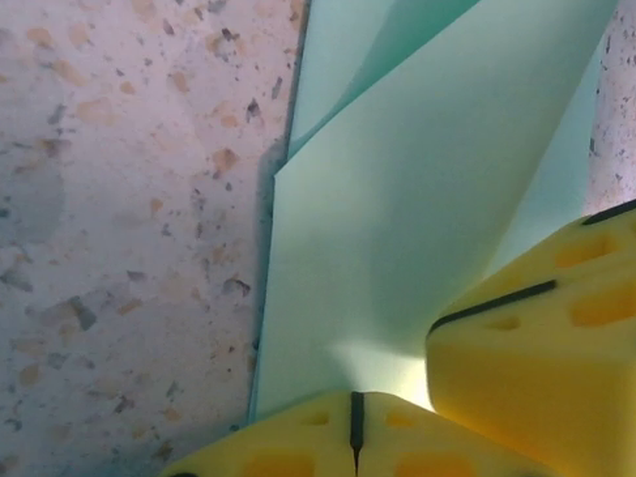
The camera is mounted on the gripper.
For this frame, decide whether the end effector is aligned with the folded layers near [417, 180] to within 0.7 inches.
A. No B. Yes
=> A
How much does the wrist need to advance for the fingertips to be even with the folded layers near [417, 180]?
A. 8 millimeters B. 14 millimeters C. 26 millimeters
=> C
